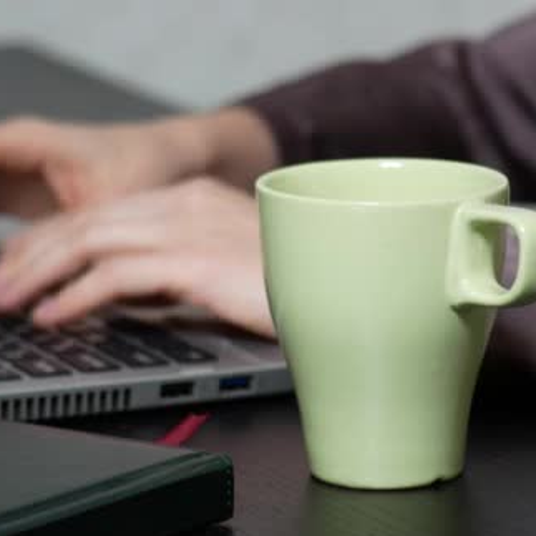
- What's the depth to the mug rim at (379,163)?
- 32.1 inches
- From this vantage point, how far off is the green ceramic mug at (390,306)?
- 29.8 inches
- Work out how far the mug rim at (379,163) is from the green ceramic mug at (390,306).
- 3.0 inches
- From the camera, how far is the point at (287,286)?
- 30.4 inches
